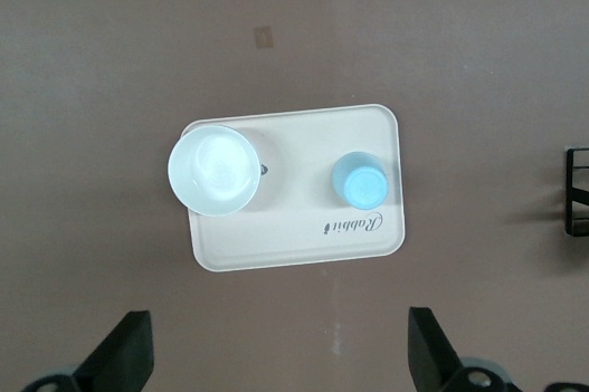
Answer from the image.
1. How much farther forward along the gripper's axis is the pale blue cup at pixel [359, 182] than the fingertips?
~37.1 cm
2. What lateral offset do the fingertips have to make up to be aligned with the pale blue cup at pixel [359, 182]?
right by 7.1 cm
